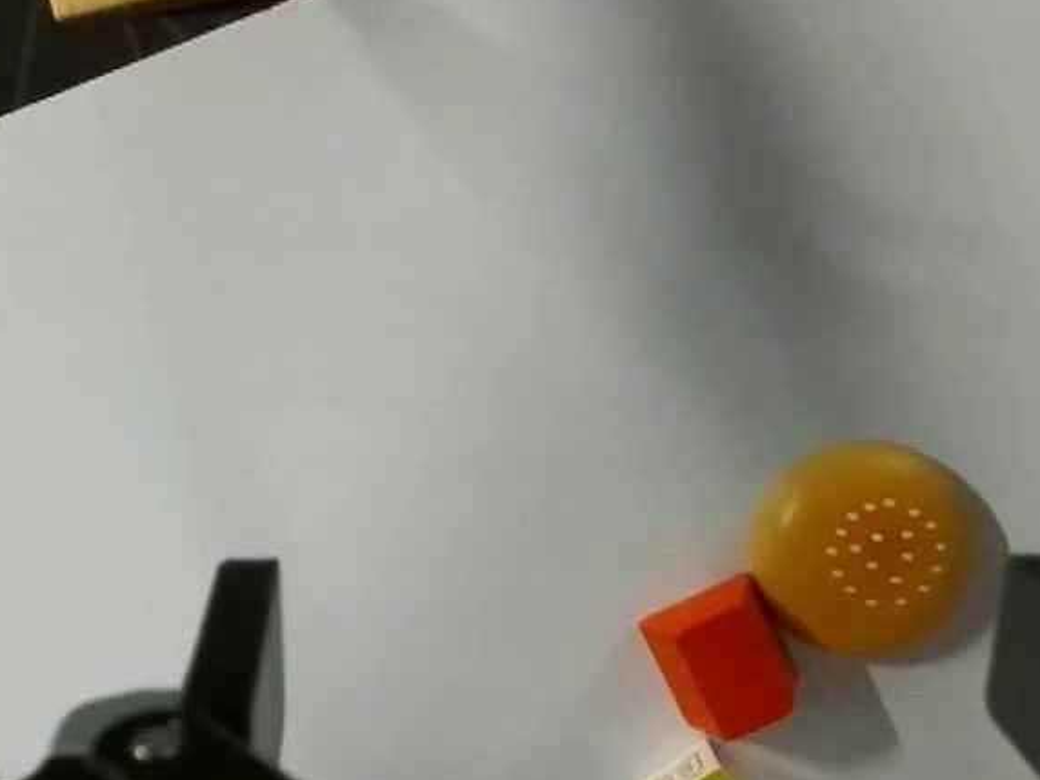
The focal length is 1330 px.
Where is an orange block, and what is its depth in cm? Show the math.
Position in the image: (720, 655)
Endpoints: (692, 595), (755, 730)
Size in pixels = sqrt((755 - 692)^2 + (730 - 595)^2) = 149 px
Real size: about 4.7 cm
Depth = focal length * real size / size in pixels = 1330 * 4.7 / 149 = 42.0 cm
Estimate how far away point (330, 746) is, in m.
0.468
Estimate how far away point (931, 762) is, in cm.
44.9
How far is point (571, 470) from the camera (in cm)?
44.9
